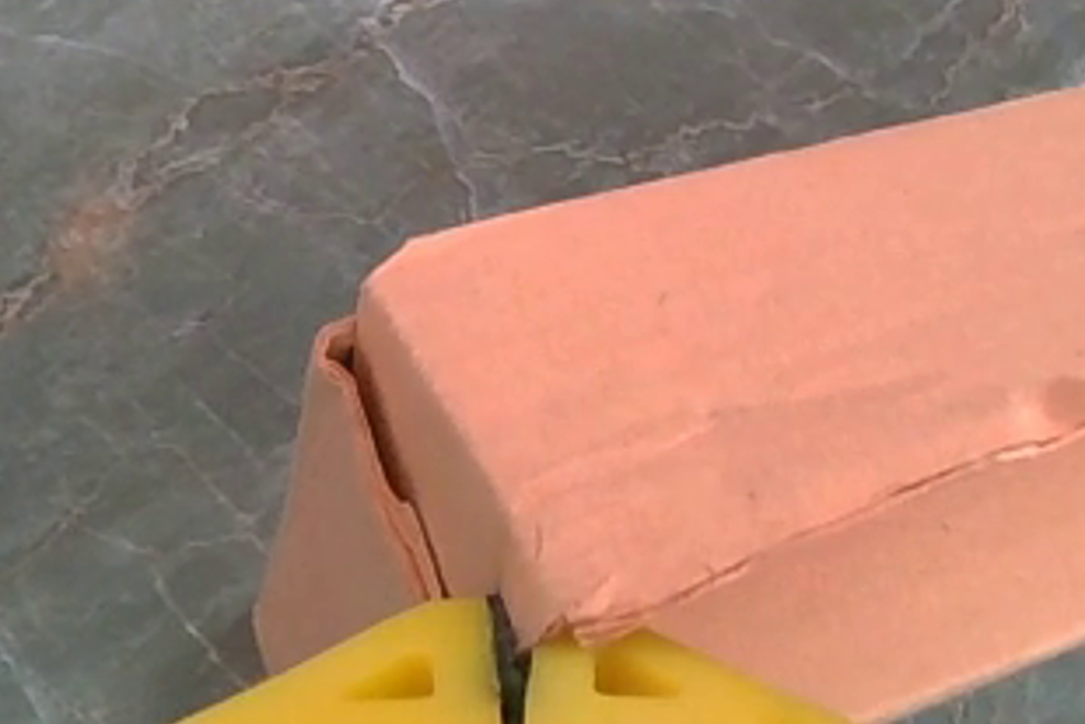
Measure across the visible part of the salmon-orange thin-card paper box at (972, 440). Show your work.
Physical span ≈ 4.8 cm
Edge pixels: (902, 130), (1023, 662)
Apparent span = √((1023 - 902)² + (662 - 130)²) = 546 px
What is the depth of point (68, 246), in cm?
20.8
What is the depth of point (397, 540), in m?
0.11
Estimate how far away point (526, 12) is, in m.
0.25
